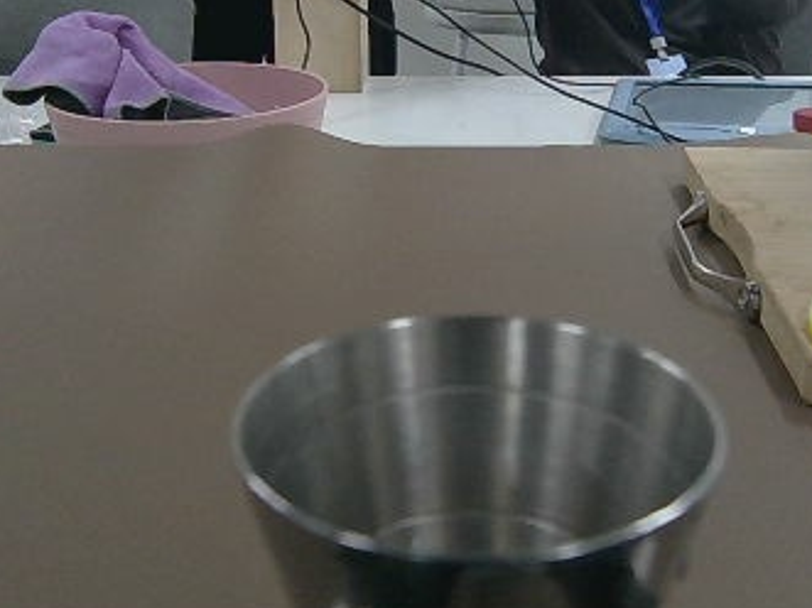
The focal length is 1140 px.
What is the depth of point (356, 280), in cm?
45.3
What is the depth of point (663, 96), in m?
1.080
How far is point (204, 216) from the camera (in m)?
0.527
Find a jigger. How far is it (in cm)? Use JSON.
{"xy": [477, 486], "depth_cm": 13.2}
